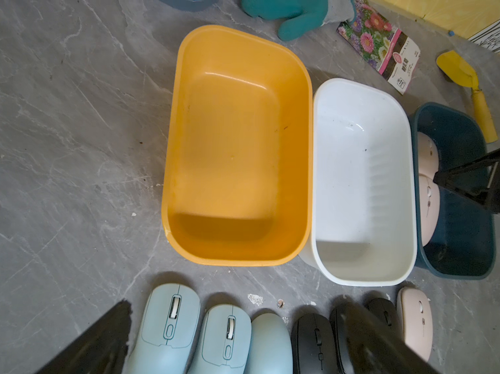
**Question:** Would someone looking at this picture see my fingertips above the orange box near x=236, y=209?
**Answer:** nope

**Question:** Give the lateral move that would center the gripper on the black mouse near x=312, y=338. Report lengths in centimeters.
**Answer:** 9.7 cm right

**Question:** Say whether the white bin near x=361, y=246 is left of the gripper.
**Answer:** nope

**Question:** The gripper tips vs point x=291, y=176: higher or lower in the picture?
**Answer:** lower

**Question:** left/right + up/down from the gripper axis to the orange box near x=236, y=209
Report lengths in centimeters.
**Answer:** 0.2 cm right; 6.4 cm down

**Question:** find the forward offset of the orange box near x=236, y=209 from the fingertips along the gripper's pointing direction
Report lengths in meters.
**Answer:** 0.186 m

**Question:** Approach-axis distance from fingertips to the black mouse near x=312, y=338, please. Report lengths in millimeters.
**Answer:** 105 mm

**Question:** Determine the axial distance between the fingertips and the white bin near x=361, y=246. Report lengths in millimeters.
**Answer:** 205 mm

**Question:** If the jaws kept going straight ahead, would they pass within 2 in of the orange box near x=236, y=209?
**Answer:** nope

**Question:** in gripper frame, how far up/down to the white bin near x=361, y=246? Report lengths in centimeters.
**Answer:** 13.8 cm down

